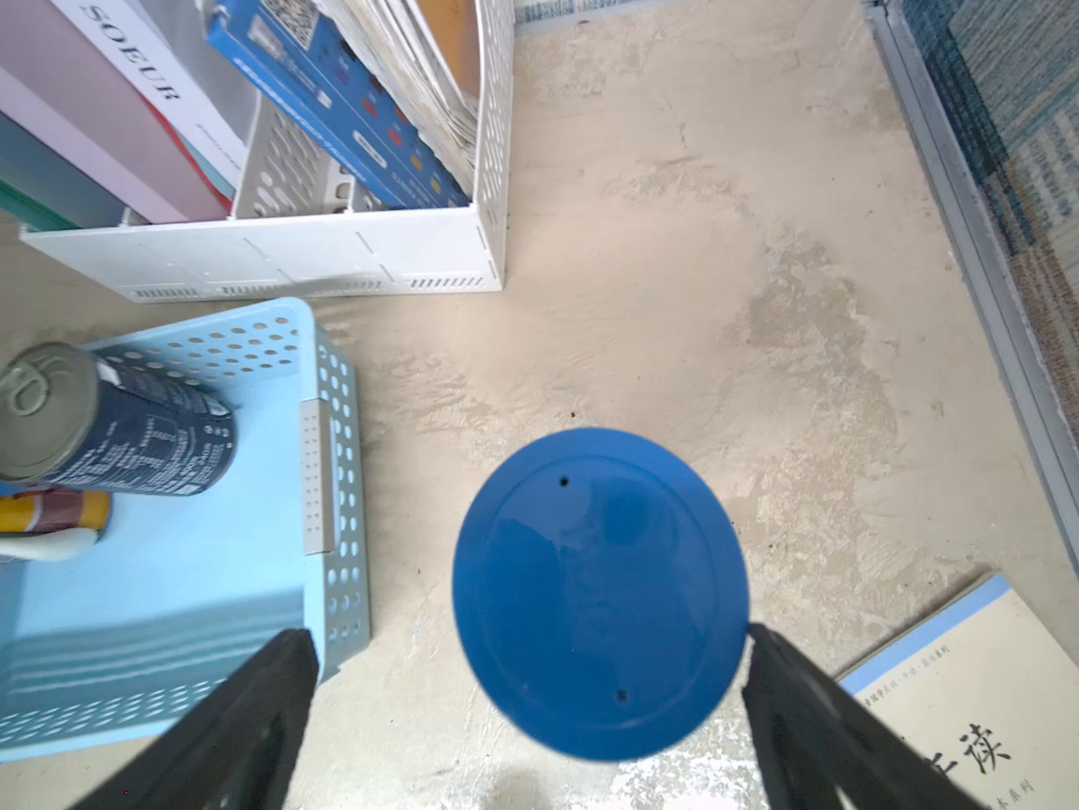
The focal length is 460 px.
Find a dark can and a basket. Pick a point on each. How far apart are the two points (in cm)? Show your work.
Dark can: at (82, 423), depth ~ 25.0 cm
Basket: at (73, 653), depth ~ 32.4 cm
Difference in the image plane ~ 17.6 cm
Depth difference = 32.4 - 25.0 = 7.4 cm
Straight-line distance = sqrt(difference in the image plane**2 + depth difference**2) = sqrt(17.6**2 + 7.4**2) = 19.1 cm
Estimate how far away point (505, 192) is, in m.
0.38
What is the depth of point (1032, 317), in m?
0.35
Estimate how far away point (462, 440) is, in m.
0.33
